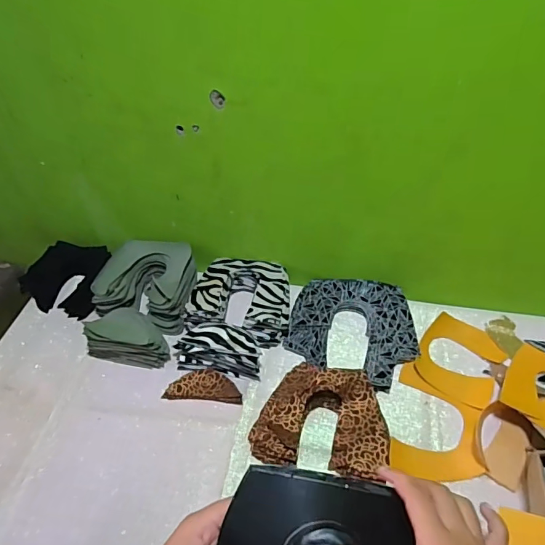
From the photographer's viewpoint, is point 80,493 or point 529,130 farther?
point 80,493

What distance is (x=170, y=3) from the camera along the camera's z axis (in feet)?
1.633

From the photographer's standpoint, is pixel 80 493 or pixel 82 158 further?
pixel 82 158

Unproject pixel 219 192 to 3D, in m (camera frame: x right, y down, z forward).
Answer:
(-0.083, -0.124, 0.701)

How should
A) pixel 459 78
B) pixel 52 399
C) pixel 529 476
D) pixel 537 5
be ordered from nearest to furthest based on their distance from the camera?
1. pixel 537 5
2. pixel 459 78
3. pixel 529 476
4. pixel 52 399

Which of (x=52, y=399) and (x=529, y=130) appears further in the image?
(x=52, y=399)

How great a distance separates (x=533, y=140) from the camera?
20.67 inches

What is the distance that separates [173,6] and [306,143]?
22.5 centimetres

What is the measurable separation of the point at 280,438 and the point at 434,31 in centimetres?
51.0

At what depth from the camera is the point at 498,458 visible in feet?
1.893

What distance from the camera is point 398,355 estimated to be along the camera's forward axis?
0.661 meters

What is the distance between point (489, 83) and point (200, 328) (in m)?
0.485

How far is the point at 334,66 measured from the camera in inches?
20.77

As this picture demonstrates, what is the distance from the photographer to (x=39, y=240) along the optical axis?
879 mm

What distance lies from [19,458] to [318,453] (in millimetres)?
411

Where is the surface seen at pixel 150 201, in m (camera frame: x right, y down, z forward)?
(-0.201, -0.117, 0.740)

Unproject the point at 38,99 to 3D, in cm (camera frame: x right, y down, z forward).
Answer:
(-33.5, -24.7, 64.2)

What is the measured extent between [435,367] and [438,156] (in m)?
0.307

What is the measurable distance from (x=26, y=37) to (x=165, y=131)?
20.1 centimetres

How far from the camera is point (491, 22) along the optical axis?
1.492 ft

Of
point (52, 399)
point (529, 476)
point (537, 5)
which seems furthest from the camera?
point (52, 399)

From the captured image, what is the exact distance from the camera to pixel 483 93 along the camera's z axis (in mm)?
506

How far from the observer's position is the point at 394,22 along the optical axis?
1.582ft
